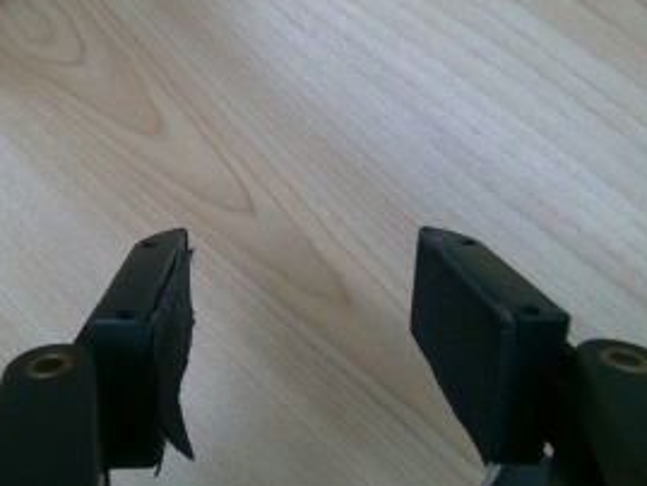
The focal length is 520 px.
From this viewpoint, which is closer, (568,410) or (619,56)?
(568,410)

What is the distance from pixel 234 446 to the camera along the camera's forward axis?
0.154 m

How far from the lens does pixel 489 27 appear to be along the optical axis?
17.2 centimetres

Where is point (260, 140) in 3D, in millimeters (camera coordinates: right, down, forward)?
(-20, -33, 164)

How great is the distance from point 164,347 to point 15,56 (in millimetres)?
143

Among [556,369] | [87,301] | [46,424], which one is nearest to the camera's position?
[46,424]

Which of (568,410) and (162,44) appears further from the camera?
(162,44)

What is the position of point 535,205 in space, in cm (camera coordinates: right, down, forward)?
(6.3, -1.1, 16.7)

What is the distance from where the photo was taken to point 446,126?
16.8 cm

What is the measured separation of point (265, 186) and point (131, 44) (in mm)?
66

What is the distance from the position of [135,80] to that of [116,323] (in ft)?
0.397

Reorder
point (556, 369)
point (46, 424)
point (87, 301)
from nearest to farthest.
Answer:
point (46, 424) → point (556, 369) → point (87, 301)

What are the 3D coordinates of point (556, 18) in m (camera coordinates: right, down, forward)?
(0.073, -0.071, 0.173)

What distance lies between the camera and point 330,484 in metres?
0.154

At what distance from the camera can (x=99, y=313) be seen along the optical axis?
0.229 ft

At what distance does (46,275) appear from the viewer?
0.156m

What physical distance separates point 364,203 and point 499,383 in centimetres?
9.4

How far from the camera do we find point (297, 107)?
0.166m

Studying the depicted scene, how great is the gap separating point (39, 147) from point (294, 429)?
0.120 metres

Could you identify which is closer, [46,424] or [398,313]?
[46,424]

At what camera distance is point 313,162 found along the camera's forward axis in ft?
0.540

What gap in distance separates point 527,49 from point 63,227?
0.158 metres

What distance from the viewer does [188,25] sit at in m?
0.167
